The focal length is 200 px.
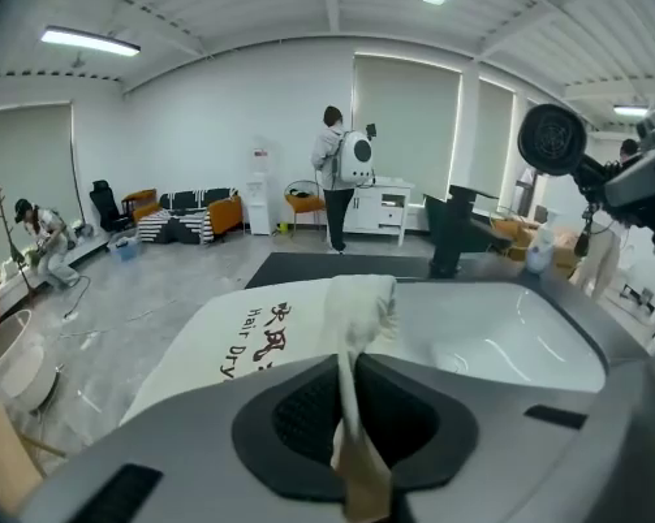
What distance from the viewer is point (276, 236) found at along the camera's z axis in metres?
2.646

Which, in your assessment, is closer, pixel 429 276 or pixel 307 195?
pixel 429 276

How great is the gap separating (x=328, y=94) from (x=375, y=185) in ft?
4.500

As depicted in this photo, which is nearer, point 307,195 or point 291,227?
point 307,195

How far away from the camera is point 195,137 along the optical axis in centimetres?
233.0

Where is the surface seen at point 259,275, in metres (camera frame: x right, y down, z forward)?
(-0.129, 0.026, 0.366)

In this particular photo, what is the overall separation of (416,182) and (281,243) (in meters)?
2.046

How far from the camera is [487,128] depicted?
2.007 meters

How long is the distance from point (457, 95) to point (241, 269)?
11.706 feet

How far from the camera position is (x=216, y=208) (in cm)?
229.1

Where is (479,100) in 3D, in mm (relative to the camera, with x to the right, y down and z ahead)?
(2140, -2356, 1842)

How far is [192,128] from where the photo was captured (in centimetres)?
226.5

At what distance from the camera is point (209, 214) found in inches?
87.77

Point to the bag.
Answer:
(357, 327)

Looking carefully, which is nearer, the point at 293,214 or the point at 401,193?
the point at 401,193

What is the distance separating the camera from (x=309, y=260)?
0.434 m

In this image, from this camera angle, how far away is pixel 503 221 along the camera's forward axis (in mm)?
1471

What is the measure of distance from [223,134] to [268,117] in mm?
704
